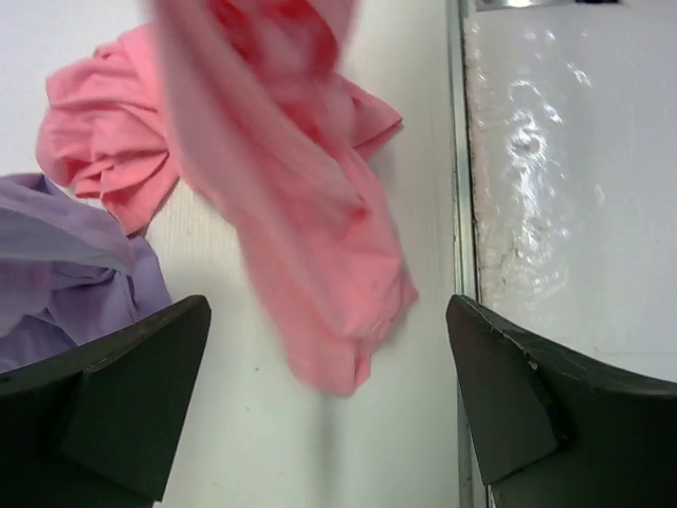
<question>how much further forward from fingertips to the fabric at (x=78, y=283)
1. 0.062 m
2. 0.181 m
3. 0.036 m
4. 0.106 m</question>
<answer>4</answer>
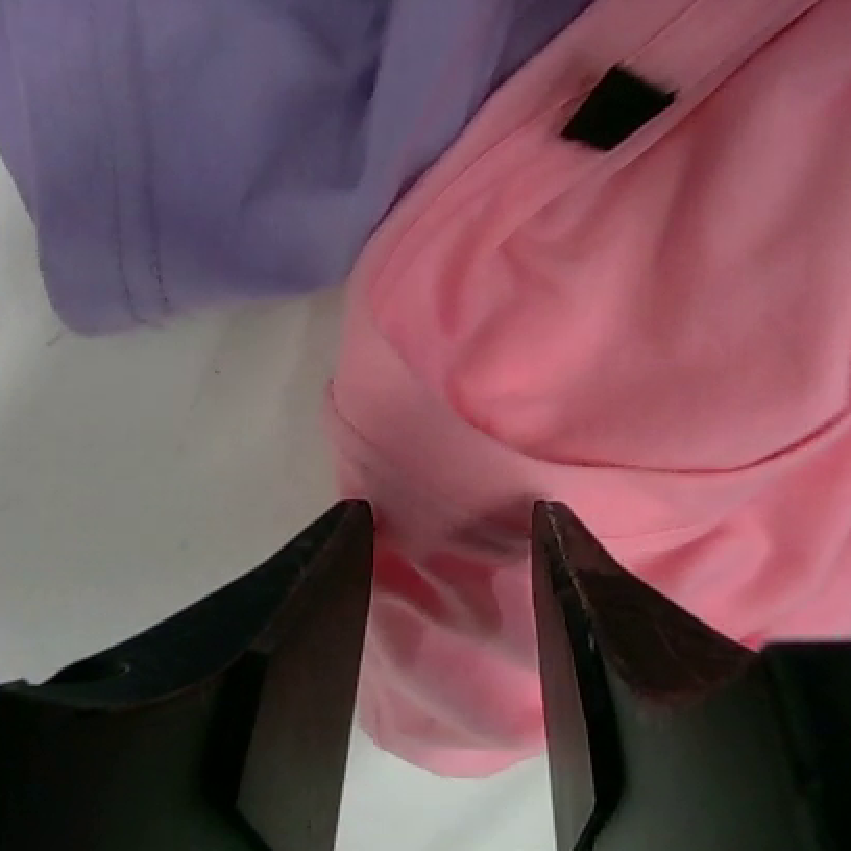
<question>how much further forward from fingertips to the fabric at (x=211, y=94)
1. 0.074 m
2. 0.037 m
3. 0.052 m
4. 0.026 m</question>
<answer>3</answer>
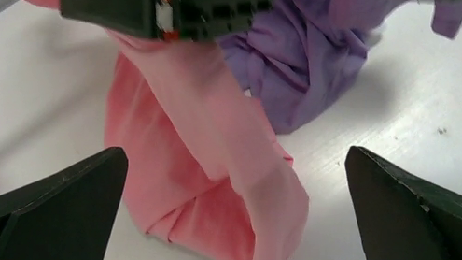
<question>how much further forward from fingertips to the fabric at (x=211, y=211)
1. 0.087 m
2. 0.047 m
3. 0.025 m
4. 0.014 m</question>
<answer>1</answer>
